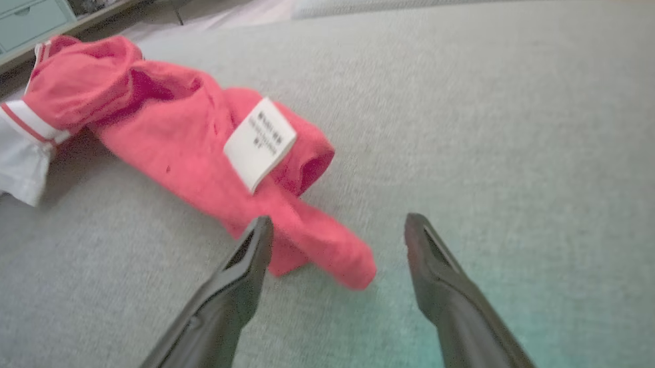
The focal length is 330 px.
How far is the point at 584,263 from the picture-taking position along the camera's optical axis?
127 mm

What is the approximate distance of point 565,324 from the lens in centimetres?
11.7

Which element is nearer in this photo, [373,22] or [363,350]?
[363,350]

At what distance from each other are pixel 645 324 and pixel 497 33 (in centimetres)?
22.7

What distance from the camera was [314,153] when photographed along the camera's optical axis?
15.0 cm

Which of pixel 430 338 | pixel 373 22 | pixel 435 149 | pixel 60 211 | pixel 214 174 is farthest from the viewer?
pixel 373 22

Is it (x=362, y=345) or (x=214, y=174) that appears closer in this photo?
(x=362, y=345)

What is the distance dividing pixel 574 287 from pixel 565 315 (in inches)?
0.46

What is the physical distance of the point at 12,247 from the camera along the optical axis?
21.1 centimetres

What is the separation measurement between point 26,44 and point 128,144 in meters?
2.197

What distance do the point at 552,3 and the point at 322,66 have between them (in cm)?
21.8

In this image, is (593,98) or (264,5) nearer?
(593,98)

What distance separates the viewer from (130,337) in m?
0.155

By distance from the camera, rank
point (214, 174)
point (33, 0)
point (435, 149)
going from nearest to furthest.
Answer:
point (214, 174)
point (435, 149)
point (33, 0)

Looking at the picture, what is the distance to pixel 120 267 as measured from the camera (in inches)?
7.05

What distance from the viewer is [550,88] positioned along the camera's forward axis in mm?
196

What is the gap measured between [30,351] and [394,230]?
192 millimetres

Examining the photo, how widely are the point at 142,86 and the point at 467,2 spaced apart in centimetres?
48.5

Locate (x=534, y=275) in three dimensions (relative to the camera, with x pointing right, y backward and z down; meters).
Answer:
(0.081, -0.129, 0.036)

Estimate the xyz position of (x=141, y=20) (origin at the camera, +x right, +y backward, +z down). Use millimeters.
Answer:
(-1284, -2229, -1127)

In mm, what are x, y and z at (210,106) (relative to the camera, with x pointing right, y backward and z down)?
(-63, -177, -41)

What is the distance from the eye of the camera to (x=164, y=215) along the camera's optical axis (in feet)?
0.633

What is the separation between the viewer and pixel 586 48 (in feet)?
0.723
